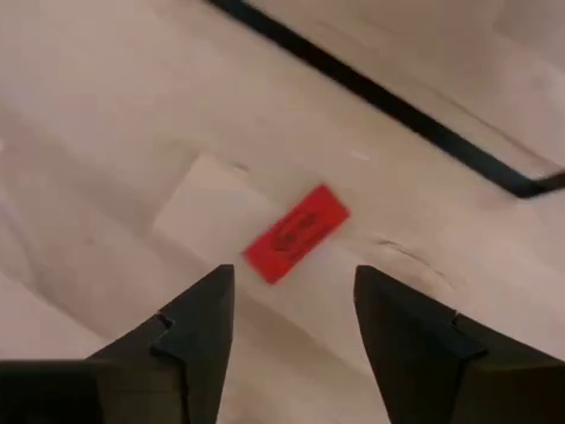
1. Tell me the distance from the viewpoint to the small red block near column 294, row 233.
6.7 in
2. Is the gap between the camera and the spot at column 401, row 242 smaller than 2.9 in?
no
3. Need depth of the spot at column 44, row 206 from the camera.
6.5 in
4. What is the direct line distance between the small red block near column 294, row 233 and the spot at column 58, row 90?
5.2 in
